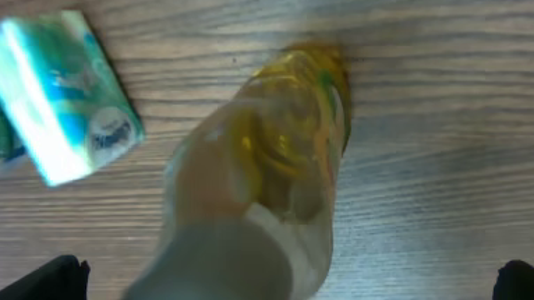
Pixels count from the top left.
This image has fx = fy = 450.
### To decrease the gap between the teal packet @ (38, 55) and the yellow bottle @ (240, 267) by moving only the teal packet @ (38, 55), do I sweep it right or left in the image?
Right.

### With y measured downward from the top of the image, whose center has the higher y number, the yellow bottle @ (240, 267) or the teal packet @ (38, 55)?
The yellow bottle.

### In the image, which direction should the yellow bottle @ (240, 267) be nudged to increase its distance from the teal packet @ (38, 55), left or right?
Right.

